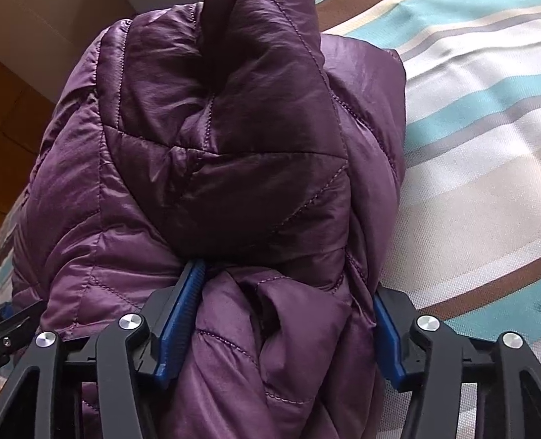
Out of pixel (70, 156) and pixel (362, 347), which one is the farther away? pixel (70, 156)
Would pixel (254, 135) be more than 4 cm from the camera in this shot? yes
does pixel (135, 44) exceed 9 cm in distance from the camera yes
please estimate depth for pixel (460, 412)
Answer in centimeters. approximately 8.1 cm
What is the true 3D distance from pixel (460, 412) to pixel (70, 156)? Answer in centimeters. approximately 20.2 cm
How far off is pixel (503, 306) from whoever took this picture? Answer in centimeters. approximately 8.8 cm
Can you tell how far pixel (391, 317) is from the camera? Answer in centimeters. approximately 8.5 cm
